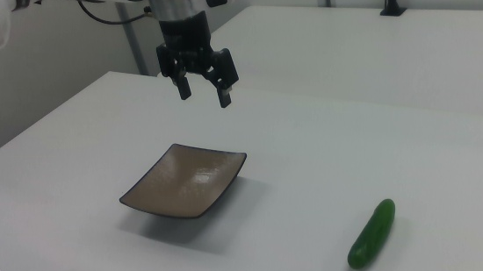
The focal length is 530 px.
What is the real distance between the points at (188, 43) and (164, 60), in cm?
9.9
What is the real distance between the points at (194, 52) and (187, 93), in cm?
11.4
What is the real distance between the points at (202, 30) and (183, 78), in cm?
13.0
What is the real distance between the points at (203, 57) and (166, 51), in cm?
8.9
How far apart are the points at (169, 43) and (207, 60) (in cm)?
6.5
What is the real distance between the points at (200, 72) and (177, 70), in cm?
5.3
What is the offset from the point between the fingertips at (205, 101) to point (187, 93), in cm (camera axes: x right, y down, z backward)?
-3.6, -1.5, -2.0
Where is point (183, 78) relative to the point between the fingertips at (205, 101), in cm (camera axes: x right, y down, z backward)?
-4.1, -4.1, -0.6
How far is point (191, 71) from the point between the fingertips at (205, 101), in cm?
6.6
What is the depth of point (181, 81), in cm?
93.8
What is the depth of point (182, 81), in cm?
93.9
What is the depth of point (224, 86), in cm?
86.9
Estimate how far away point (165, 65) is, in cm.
92.1
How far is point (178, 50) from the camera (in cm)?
84.3
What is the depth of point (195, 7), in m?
0.808
